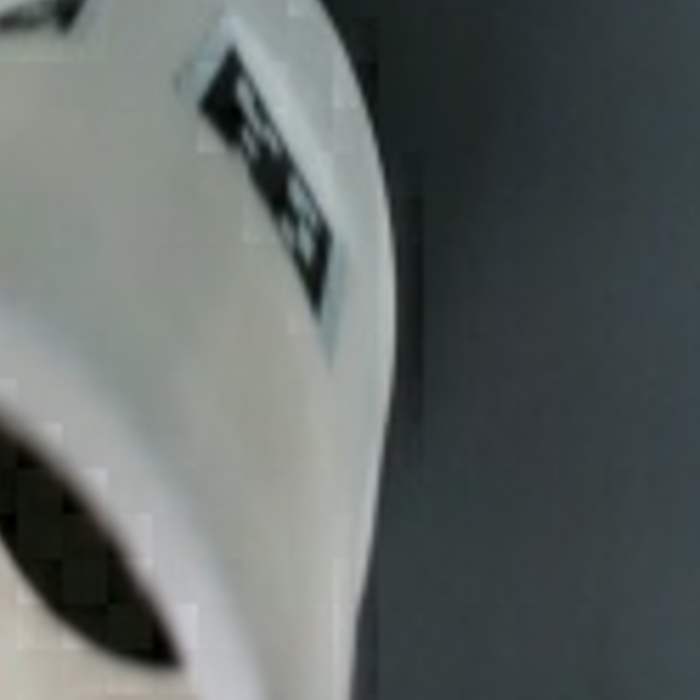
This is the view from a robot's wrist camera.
What's the depth to the spot at (132,335) (m)? Answer in a sentence.
From the lens, the spot at (132,335) is about 0.086 m away.
From the camera, how far is the spot at (172,177) (m)? Answer in a sentence.
The estimated depth of the spot at (172,177) from the camera is 0.101 m.
Please estimate how far the spot at (132,335) lies from the spot at (381,668). Use m. Answer in a sentence.
Taking depth into account, the spot at (132,335) and the spot at (381,668) are 0.108 m apart.
closer one? the spot at (335,364) / the spot at (358,640)
Answer in a sentence.
Of the spot at (335,364) and the spot at (358,640), the one in front from the camera's view is the spot at (335,364).
Work out how far the spot at (680,460) is from the camera's viewpoint. Use m. Answer in a sentence.
The range from the camera to the spot at (680,460) is 0.178 m.
What's the straight distance from the spot at (358,640) over to the spot at (335,364) (m)? Answer in a sentence.
The actual distance between the spot at (358,640) and the spot at (335,364) is close to 0.068 m.
The spot at (646,318) is how far from the camera (m)? Answer in a sentence.
In camera coordinates, the spot at (646,318) has a depth of 0.174 m.
